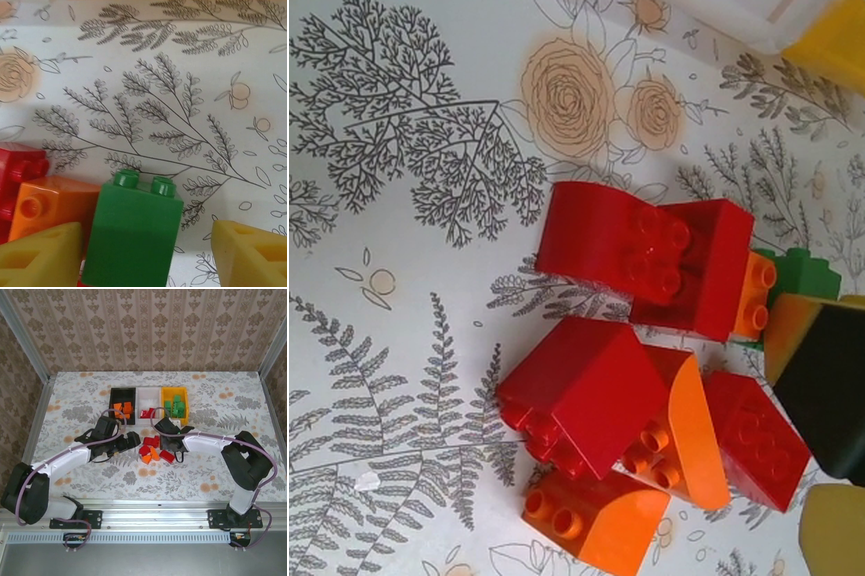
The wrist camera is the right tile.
Distance from the fingertips to the orange brick near [597, 522]: 3.1 in.
